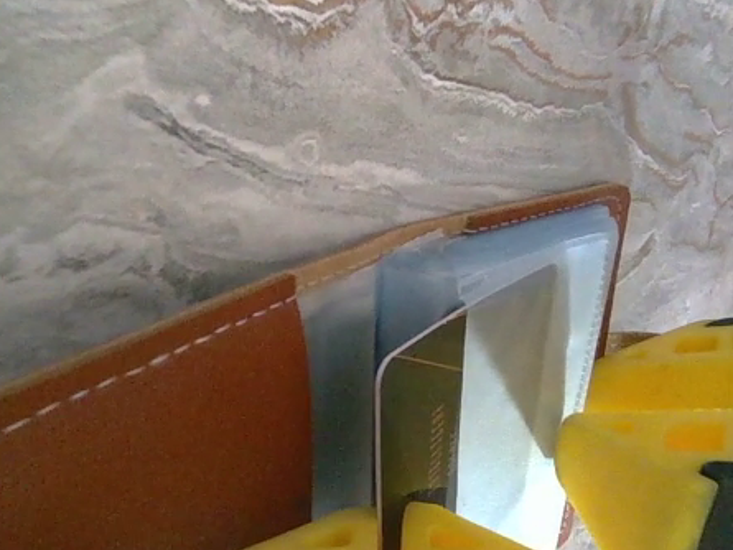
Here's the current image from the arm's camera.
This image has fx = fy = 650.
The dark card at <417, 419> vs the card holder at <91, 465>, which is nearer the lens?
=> card holder
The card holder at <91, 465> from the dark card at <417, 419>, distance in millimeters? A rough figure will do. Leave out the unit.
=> 43
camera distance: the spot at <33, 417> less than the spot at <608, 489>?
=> Yes
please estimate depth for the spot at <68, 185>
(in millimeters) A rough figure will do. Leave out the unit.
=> 70
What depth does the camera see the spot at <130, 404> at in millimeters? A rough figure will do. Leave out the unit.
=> 69
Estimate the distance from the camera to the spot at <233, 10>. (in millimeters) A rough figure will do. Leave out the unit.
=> 77
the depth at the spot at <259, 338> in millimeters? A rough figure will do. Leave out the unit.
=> 82
